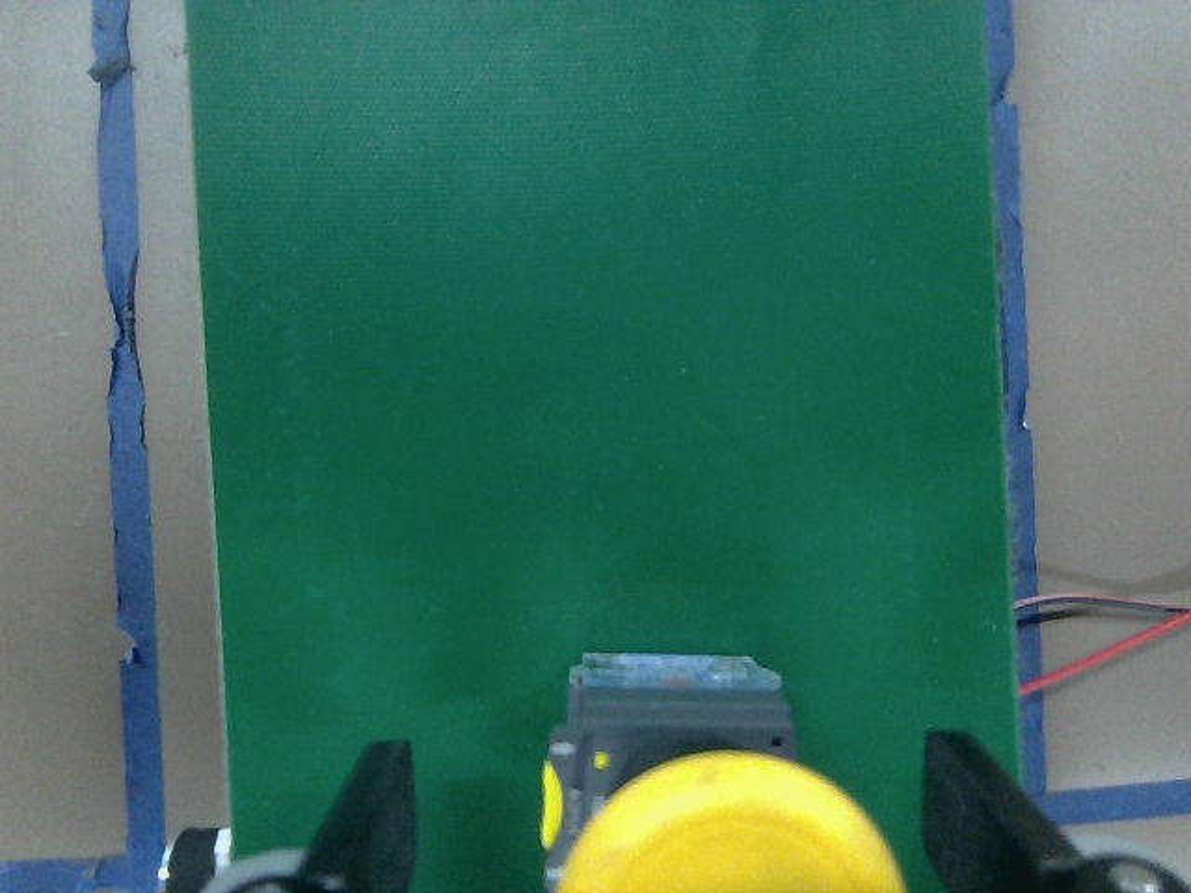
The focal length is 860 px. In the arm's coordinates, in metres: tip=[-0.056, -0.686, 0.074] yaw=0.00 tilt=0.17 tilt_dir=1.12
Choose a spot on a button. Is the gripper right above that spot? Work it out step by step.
Button: at (728, 819)
Spot straight below the gripper: (663, 760)
Offset right in the picture ≈ 0.004 m
Offset up in the picture ≈ 0.003 m
Picture right, in the arm's axes = (cos(yaw), sin(yaw)) = (cos(0.00), sin(0.00)) = (1.000, 0.000)
Picture up, in the arm's axes = (-sin(yaw), cos(yaw)) = (0.000, 1.000)
Move = offset right × picture right + offset up × picture up = 0.004 × (1.000, 0.000) + 0.003 × (0.000, 1.000) = (0.004, 0.003) m
Target = tip + move = (-0.056, -0.686) + (0.004, 0.003) = (-0.052, -0.683) m
Distance to move = √(0.004² + 0.003²) = 0.005 m
Lined up (within 0.02 m)? 0.005 < 0.02, so yes
